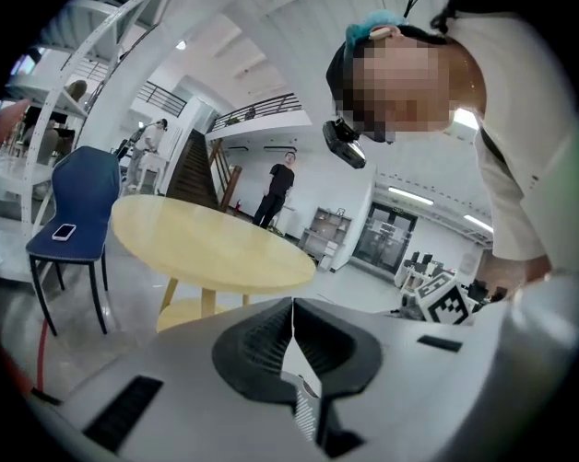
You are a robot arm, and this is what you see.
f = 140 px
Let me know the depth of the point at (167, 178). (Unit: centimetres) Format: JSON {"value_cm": 218.2}
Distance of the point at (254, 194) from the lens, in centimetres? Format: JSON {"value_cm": 467.0}
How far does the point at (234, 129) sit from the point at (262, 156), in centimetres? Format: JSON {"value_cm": 135.3}
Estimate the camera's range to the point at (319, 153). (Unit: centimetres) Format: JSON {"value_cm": 361.4}
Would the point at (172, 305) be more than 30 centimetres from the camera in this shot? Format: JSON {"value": true}
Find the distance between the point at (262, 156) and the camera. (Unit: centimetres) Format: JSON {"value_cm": 463.9}
